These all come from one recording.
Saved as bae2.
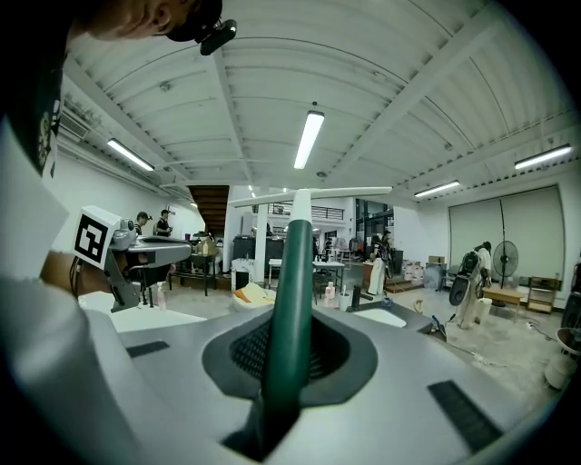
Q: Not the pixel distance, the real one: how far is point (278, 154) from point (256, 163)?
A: 2.1ft.
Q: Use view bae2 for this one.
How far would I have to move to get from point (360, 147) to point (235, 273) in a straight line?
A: 10.6ft.
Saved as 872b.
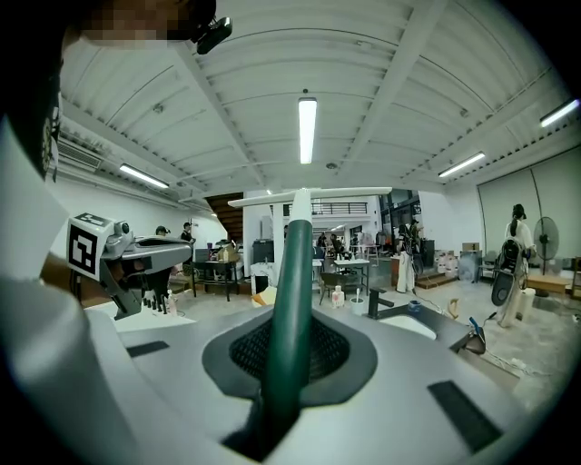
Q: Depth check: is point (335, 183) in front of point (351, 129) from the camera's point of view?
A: No.
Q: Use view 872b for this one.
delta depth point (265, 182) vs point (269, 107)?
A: 6.4ft.
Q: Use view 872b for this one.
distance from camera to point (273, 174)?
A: 10.6ft.
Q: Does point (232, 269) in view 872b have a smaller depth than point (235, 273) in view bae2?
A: No.
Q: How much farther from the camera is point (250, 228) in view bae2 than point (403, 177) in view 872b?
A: 5.1ft.
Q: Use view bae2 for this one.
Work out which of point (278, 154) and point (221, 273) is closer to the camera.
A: Point (278, 154).
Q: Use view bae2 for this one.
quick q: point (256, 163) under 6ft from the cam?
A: No.
